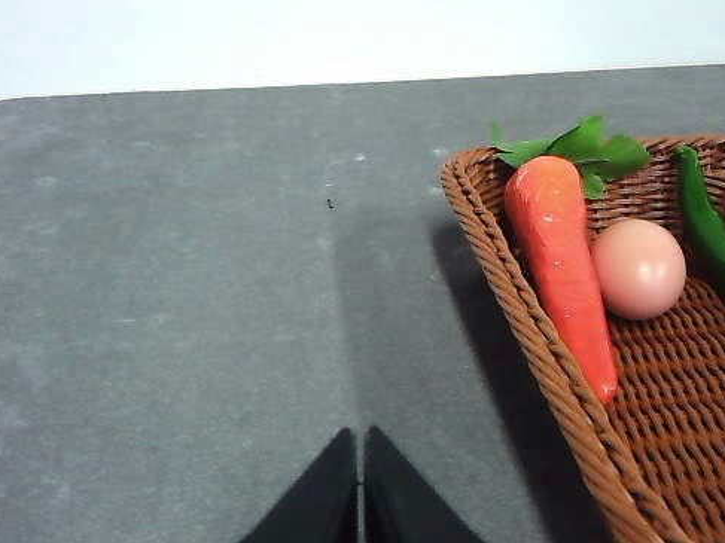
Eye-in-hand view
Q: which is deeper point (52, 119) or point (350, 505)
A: point (52, 119)
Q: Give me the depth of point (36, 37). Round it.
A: 66 centimeters
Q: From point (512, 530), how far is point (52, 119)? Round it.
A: 58 centimeters
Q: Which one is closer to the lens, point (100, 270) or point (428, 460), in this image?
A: point (428, 460)
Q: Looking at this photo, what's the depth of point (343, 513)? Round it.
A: 10 centimeters
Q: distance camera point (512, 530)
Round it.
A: 25 centimeters
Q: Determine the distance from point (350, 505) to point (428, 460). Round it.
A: 18 centimeters
